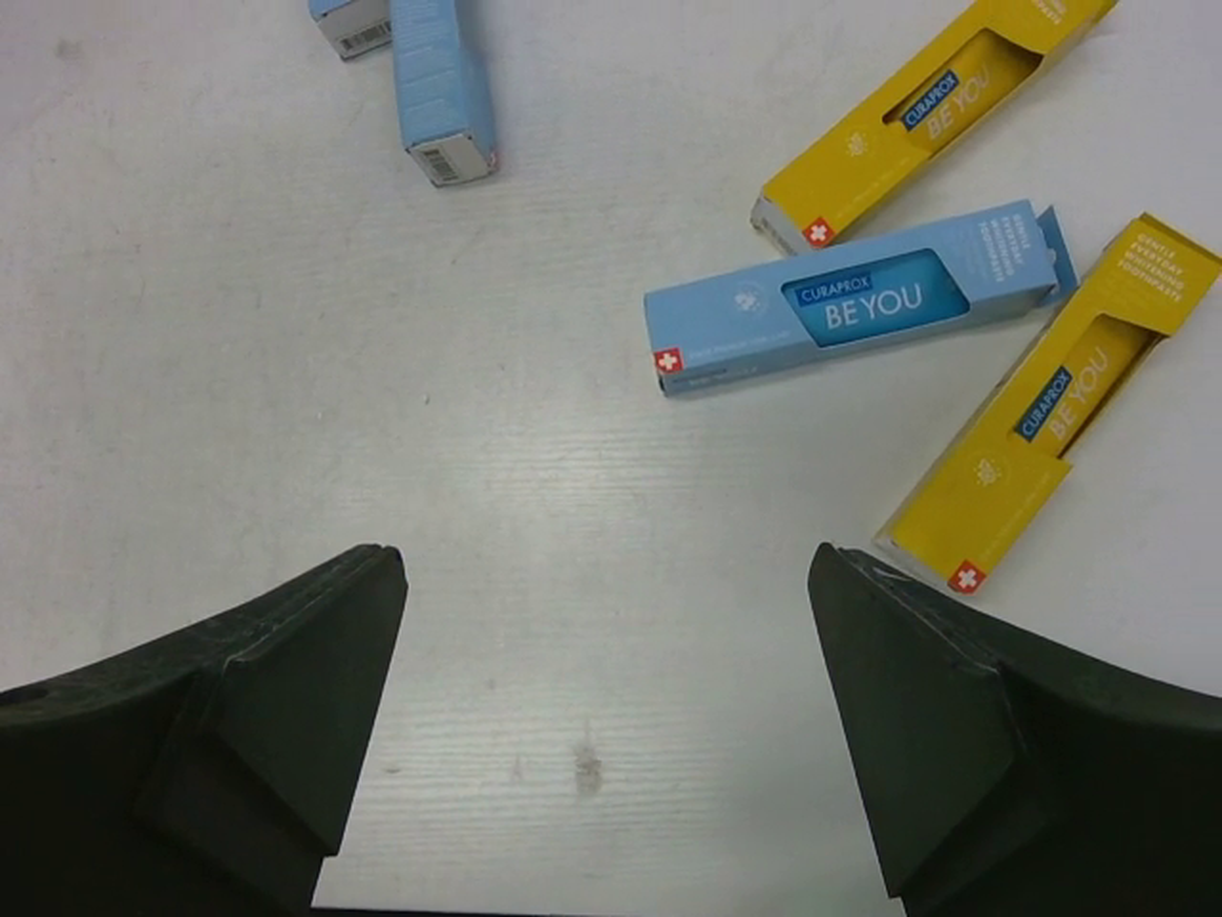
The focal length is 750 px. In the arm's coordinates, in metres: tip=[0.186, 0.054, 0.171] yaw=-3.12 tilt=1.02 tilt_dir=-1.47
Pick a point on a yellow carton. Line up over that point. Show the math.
Yellow carton: pixel (1003, 467)
Where the gripper would land: (654, 560)
Gap right in the image ~ 0.132 m
Gap up in the image ~ 0.033 m
Image right, in the arm's axes = (cos(yaw), sin(yaw)) = (cos(-3.12), sin(-3.12)) = (-1.000, -0.022)
Image up, in the arm's axes = (-sin(yaw), cos(yaw)) = (0.022, -1.000)
Move = gap right * image right + gap up * image up = 0.132 * (-1.000, -0.022) + 0.033 * (0.022, -1.000) = (-0.131, -0.036) m
Goal = tip + move = (0.186, 0.054) + (-0.131, -0.036) = (0.055, 0.018) m
Length of the move = sqrt((-0.131)**2 + (-0.036)**2) = 0.136 m
Lined up before the move (within 0.02 m)? 0.136 >= 0.02, so no
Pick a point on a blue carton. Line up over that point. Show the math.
Blue carton: pixel (974, 268)
Where the gripper would land: (654, 560)
Gap right in the image ~ 0.128 m
Gap up in the image ~ 0.112 m
Image right, in the arm's axes = (cos(yaw), sin(yaw)) = (cos(-3.12), sin(-3.12)) = (-1.000, -0.022)
Image up, in the arm's axes = (-sin(yaw), cos(yaw)) = (0.022, -1.000)
Move = gap right * image right + gap up * image up = 0.128 * (-1.000, -0.022) + 0.112 * (0.022, -1.000) = (-0.126, -0.115) m
Goal = tip + move = (0.186, 0.054) + (-0.126, -0.115) = (0.060, -0.061) m
Length of the move = sqrt((-0.126)**2 + (-0.115)**2) = 0.171 m
Lined up before the move (within 0.02 m)? 0.171 >= 0.02, so no
